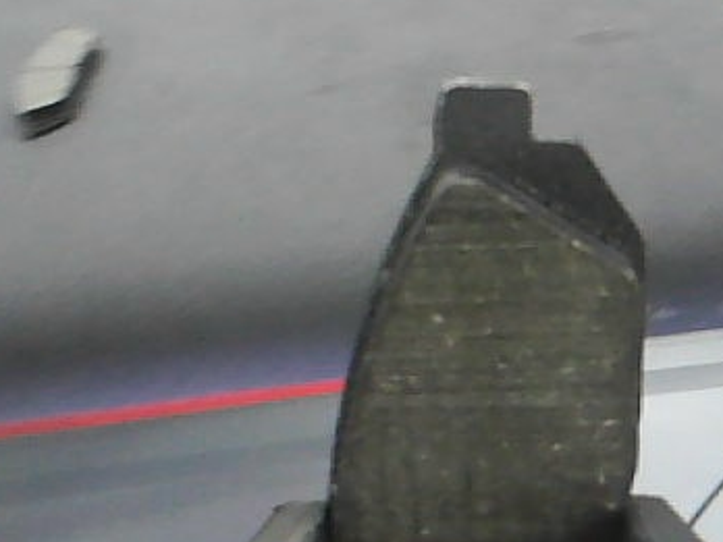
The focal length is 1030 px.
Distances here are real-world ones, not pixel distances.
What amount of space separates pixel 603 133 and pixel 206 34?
28.5cm

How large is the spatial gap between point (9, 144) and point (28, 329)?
14.8 cm

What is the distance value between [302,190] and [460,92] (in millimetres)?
446

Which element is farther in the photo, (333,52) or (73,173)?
(333,52)

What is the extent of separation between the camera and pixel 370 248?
522mm

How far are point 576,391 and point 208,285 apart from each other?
423 millimetres

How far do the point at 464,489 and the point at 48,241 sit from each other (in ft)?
1.527

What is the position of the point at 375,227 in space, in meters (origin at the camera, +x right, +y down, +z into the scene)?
(0.007, -0.022, 0.527)

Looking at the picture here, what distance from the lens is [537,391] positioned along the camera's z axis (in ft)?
0.364

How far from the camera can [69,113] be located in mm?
635

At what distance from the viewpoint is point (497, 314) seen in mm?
110

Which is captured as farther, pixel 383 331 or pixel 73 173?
pixel 73 173

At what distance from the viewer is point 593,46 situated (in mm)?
643

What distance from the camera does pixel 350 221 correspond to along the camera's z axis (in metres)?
0.533

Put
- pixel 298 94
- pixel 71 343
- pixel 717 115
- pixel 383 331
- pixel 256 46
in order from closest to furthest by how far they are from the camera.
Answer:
pixel 383 331
pixel 71 343
pixel 717 115
pixel 298 94
pixel 256 46

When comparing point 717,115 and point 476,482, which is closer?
point 476,482

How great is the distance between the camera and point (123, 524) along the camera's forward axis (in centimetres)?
147.2

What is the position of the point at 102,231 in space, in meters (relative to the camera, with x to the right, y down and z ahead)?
(-0.131, -0.020, 0.546)

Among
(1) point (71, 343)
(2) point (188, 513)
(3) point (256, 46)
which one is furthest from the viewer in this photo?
(2) point (188, 513)

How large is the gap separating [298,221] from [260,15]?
23.9 cm

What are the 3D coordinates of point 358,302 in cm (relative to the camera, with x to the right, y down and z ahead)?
(-0.2, 1.6, 51.5)

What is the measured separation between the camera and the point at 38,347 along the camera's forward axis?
51.8cm

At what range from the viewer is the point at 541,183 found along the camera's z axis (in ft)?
0.360
